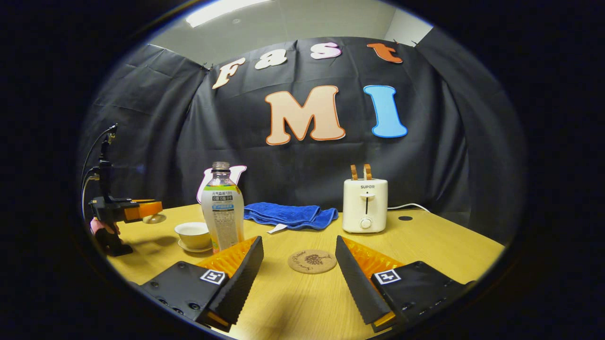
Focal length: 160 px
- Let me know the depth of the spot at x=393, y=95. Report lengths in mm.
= 568
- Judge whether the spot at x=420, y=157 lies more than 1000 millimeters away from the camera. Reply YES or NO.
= NO
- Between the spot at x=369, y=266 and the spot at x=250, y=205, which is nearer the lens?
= spot at x=369, y=266
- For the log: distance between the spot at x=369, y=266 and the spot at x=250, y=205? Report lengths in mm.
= 654
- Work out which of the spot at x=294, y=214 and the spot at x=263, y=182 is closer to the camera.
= spot at x=294, y=214
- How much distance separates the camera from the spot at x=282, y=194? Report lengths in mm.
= 783
